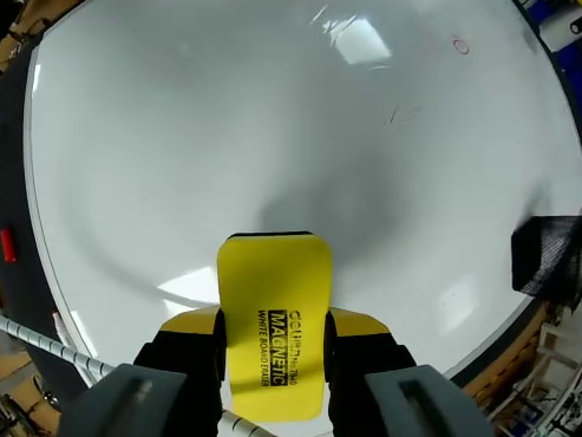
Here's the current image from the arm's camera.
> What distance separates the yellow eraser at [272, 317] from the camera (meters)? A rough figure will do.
0.09 meters
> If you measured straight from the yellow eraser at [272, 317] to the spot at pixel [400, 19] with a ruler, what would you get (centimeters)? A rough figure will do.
28 centimeters
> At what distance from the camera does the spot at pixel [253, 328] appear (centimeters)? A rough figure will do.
9 centimeters
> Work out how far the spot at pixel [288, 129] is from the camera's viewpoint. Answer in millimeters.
167 millimeters
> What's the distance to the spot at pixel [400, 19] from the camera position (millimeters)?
175 millimeters
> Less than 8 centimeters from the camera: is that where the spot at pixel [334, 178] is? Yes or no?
No
